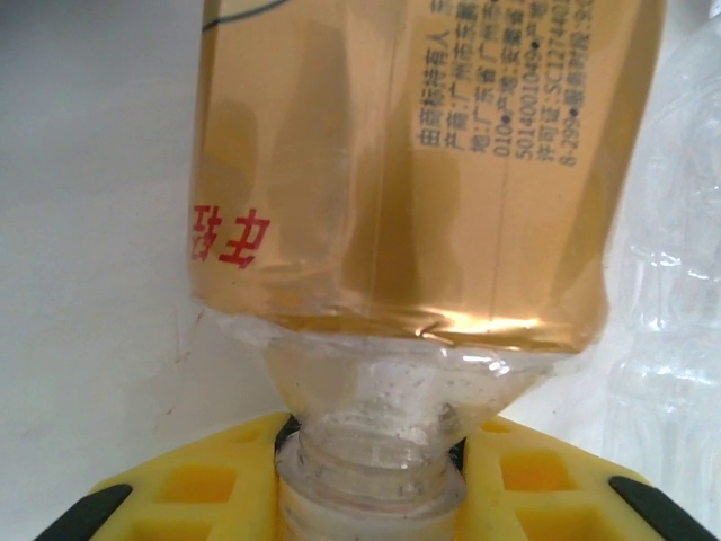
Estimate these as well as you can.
Give the depth of pixel column 246, row 380 relative to the camera. Measure in cm. 10.0 cm.
Give the depth of pixel column 116, row 52 relative to the camera. Measure in cm. 9.3 cm.
Give the depth of pixel column 670, row 434 relative to the camera. Measure in cm. 12.9 cm.
Give the depth of pixel column 96, row 207 relative to the camera. Measure in cm. 9.2 cm.
Give the depth of pixel column 124, row 85 relative to the camera. Measure in cm. 9.4 cm.
Give the depth of pixel column 408, row 124 relative to the camera. Measure in cm. 4.5 cm.
Say the depth of pixel column 507, row 161. Measure in cm. 4.6 cm.
